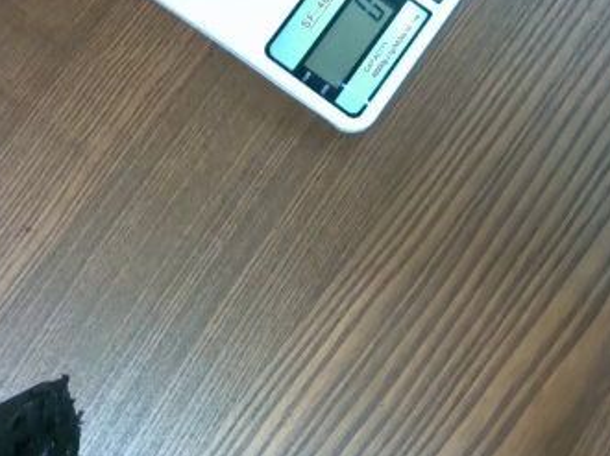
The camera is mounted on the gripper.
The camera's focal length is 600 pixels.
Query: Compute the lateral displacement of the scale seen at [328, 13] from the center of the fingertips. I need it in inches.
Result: I need to move sideways to line up with the scale seen at [328, 13], and the move is 0.8 in left.
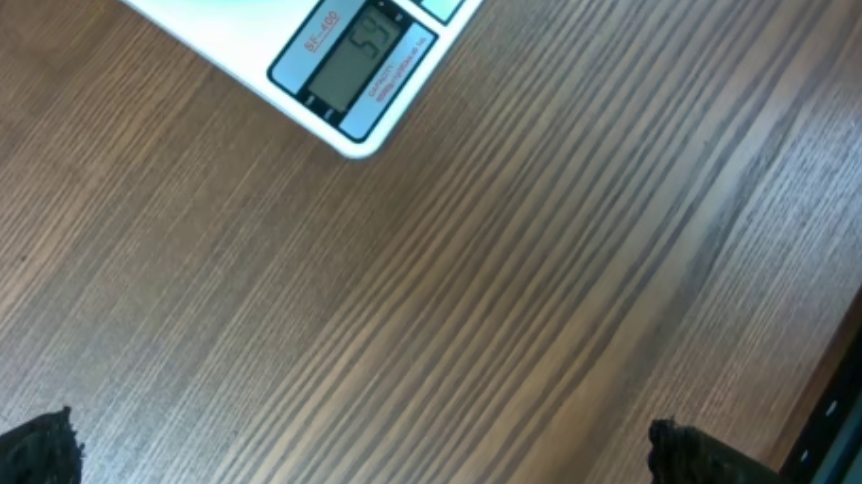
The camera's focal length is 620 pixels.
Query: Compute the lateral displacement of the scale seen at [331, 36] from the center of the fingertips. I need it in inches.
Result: I need to move sideways to line up with the scale seen at [331, 36], and the move is 0.9 in left.
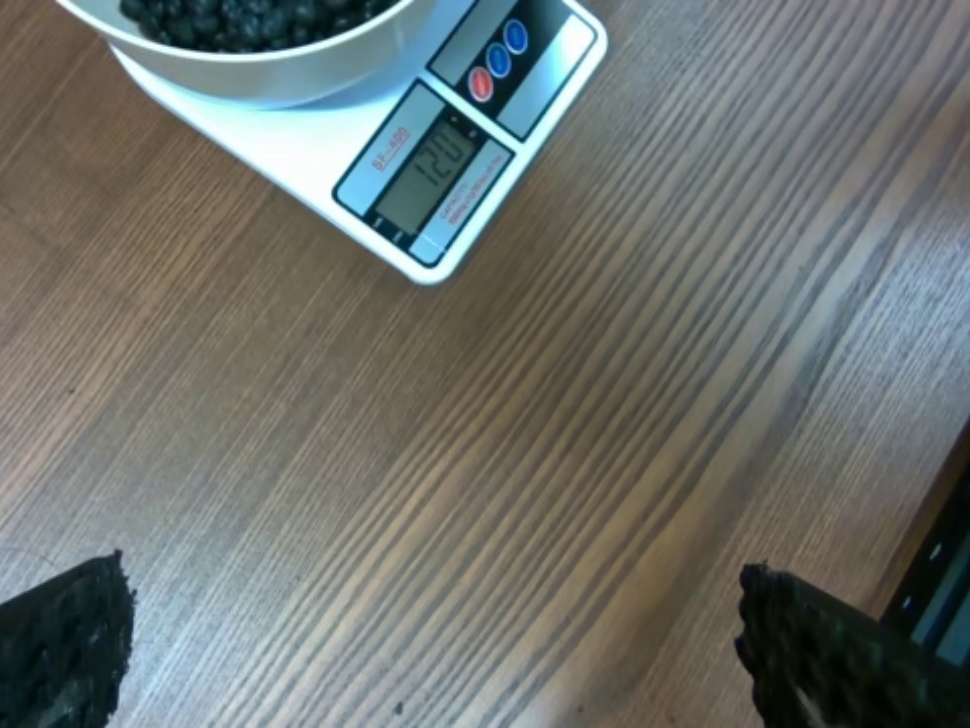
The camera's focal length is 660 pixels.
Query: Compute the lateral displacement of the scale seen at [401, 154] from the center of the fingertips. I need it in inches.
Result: I need to move sideways to line up with the scale seen at [401, 154], and the move is 0.9 in left.
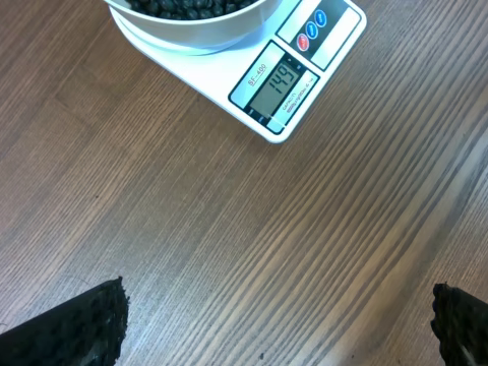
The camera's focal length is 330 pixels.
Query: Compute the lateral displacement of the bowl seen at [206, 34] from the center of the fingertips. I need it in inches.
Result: I need to move sideways to line up with the bowl seen at [206, 34], and the move is 2.0 in left.
